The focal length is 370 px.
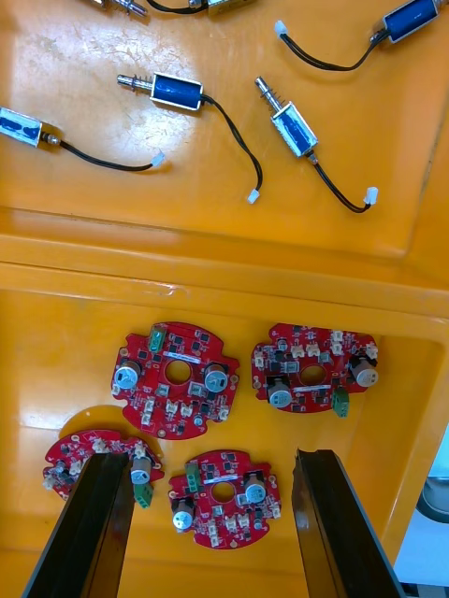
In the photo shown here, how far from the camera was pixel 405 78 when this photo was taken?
0.226m

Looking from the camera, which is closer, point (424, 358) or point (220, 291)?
point (220, 291)

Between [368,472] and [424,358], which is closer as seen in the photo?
[424,358]

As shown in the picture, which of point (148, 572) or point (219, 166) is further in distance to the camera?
point (148, 572)

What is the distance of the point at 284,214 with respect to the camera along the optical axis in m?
0.250

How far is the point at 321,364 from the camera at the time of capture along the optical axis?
271 millimetres

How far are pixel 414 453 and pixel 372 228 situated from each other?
148 mm

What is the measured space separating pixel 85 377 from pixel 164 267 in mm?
139

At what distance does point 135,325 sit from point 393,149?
214 mm

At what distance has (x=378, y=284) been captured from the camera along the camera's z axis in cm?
19.7

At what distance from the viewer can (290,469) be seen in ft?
1.012

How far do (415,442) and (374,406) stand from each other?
0.049 m

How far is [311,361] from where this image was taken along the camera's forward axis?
0.886 ft

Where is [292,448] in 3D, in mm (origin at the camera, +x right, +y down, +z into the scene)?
(63, 131, 302)

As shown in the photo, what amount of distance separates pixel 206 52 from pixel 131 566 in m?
0.418

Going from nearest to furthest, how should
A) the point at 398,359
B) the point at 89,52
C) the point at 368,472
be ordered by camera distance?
the point at 89,52 < the point at 398,359 < the point at 368,472

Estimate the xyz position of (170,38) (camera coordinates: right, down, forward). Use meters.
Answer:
(-0.027, -0.152, 0.220)

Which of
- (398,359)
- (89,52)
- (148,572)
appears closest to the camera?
(89,52)

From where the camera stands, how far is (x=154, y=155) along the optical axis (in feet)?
0.783

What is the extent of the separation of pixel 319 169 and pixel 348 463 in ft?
0.772

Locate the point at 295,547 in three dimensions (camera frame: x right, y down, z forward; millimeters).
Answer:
(73, 235, 332)

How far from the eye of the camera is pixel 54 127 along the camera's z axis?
0.765 feet

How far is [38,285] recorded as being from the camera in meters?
0.196
